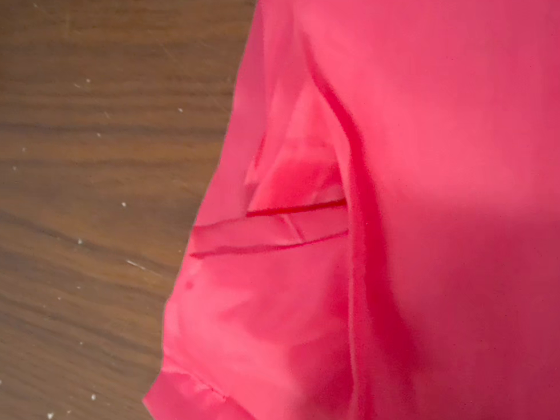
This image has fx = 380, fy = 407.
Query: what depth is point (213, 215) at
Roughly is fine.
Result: 14 cm
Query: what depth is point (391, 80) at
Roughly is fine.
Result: 9 cm
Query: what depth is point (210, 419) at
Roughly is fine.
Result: 13 cm
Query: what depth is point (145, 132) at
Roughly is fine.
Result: 17 cm
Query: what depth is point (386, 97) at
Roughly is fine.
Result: 9 cm
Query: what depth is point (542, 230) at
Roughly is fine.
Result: 8 cm
